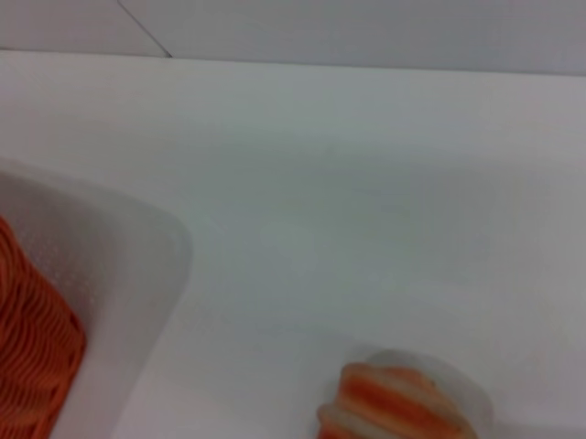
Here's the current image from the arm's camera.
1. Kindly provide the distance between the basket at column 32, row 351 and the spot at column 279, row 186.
It's about 13.5 cm.
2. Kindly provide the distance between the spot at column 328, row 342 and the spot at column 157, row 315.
It's about 9.3 cm.
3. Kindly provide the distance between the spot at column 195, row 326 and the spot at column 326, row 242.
It's about 7.7 cm.
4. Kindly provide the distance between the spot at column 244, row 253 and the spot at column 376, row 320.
It's about 7.6 cm.
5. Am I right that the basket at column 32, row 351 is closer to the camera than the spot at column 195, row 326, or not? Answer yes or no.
Yes.
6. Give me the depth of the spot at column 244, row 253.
About 27.8 cm from the camera.
